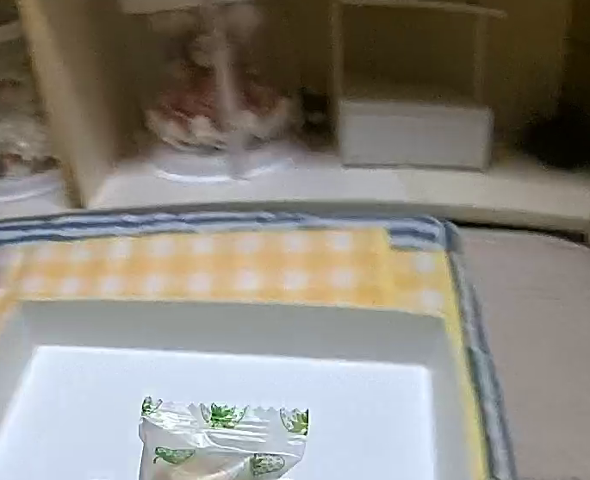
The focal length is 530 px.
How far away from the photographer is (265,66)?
55.5cm

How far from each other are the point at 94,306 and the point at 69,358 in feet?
0.164

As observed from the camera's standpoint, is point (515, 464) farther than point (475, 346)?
No

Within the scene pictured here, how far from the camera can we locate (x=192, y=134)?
0.569 m

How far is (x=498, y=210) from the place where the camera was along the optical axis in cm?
53.2

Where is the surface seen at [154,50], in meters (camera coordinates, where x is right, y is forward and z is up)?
(-0.150, 0.577, 0.225)

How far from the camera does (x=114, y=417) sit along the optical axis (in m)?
0.329

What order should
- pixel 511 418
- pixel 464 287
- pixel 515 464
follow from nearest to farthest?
pixel 515 464
pixel 511 418
pixel 464 287

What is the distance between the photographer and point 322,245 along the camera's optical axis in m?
0.453

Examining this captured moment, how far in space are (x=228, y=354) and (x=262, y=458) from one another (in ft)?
0.854

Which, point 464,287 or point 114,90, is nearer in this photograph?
point 464,287

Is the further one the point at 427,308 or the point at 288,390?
the point at 427,308

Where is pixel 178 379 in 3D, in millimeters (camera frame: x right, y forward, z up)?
(-81, 356, -97)

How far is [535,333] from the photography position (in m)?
0.420

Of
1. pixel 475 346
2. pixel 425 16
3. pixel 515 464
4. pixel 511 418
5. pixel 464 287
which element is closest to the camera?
pixel 515 464

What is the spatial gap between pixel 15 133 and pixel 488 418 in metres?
0.562

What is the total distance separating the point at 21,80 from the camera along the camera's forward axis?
0.542m

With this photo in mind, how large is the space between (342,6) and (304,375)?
16.54 inches

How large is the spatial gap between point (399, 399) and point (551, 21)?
0.595 metres

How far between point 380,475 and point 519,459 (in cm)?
10.9

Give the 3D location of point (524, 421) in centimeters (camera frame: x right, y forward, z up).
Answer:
(17.4, 35.0, -12.1)

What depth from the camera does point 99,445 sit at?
1.019ft

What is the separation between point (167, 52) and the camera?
1.915 feet
